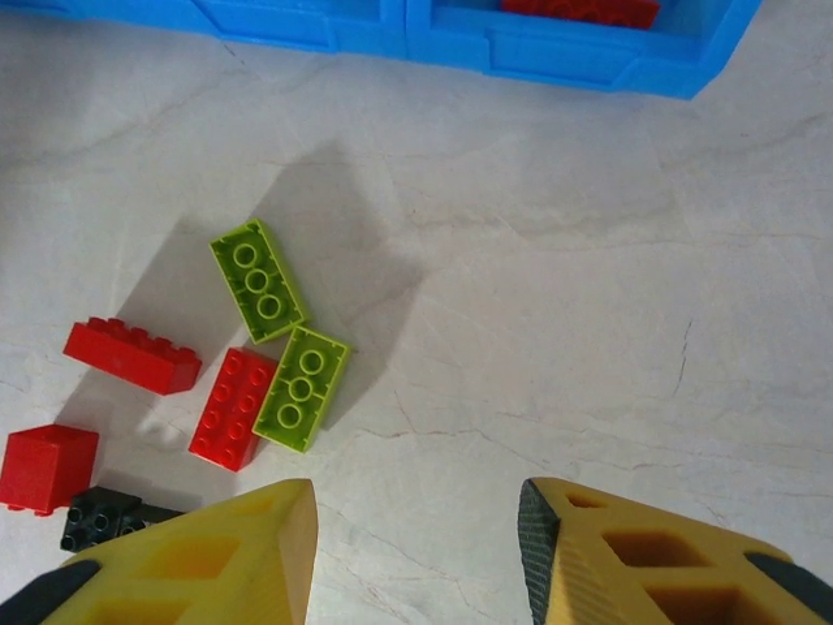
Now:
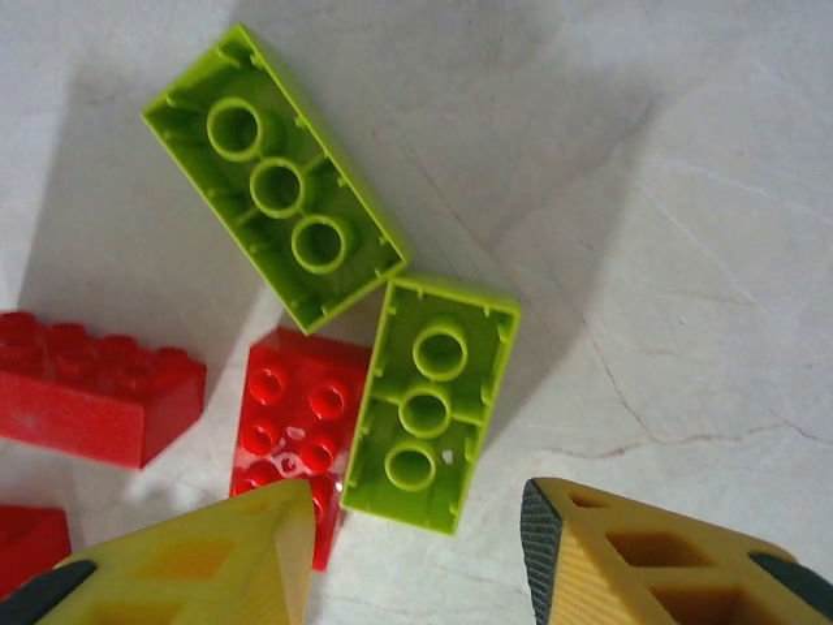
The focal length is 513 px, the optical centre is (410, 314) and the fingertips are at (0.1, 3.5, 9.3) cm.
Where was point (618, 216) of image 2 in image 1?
[405, 319]
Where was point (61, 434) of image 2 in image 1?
[131, 372]
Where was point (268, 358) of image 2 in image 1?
[235, 353]
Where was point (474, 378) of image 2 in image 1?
[324, 376]
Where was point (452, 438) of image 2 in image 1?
[310, 404]
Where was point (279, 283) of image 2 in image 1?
[248, 320]
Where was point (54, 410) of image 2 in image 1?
[132, 360]
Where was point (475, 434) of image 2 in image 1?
[320, 403]
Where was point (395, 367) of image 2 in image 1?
[290, 366]
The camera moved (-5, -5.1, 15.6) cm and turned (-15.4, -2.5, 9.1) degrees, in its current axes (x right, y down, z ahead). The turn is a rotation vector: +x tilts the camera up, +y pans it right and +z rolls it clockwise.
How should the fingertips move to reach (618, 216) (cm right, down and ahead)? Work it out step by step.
Same point in image 1: (405, 319)
Lens distortion: small
Without the rotation = (405, 319) rotated by (15.4, 2.5, -9.1) degrees = (417, 178)
Shift in x = 417 - 618 = -201 px
Pixels from centre = 417 - 410 = 7 px
Depth = (focal length × move right - pixels from centre × move ahead) / shift = (513 × (-5) - 7 × 15.6) / (-201) = (-2565 - 109.2) / (-201) = -2674.2 / (-201) = 13.3 cm
Right of the camera = (x - centre x) × depth / focal length = (618 - 410) × 13.3 / 513 = 5.4 cm
Down from the camera = (y - centre y) × depth / focal length = (216 - 314) × 13.3 / 513 = -2.5 cm
Offset = (right, down, depth) - fingertips = (5.4, -2.5, 13.3) - (0.1, 3.5, 9.3) = (5.3, -6.0, 4.0) cm
Between the fingers? no
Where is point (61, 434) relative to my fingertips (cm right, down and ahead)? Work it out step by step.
Same point in image 1: (131, 372)
Lens distortion: small
Without the rotation = (131, 372) rotated by (15.4, 2.5, -9.1) degrees = (162, 275)
Shift in y = 275 - 434 = -159 px
Pixels from centre = 275 - 314 = -39 px
Depth = (focal length × move down - pixels from centre × move ahead) / shift = (513 × (-5.1) - (-39) × 15.6) / (-159) = (-2616.3 - (-608.4)) / (-159) = -2007.9 / (-159) = 12.6 cm
Right of the camera = (x - centre x) × depth / focal length = (61 - 410) × 12.6 / 513 = -8.6 cm
Down from the camera = (y - centre y) × depth / focal length = (434 - 314) × 12.6 / 513 = 2.9 cm
Offset = (right, down, depth) - fingertips = (-8.6, 2.9, 12.6) - (0.1, 3.5, 9.3) = (-8.7, -0.6, 3.3) cm
Between the fingers? no
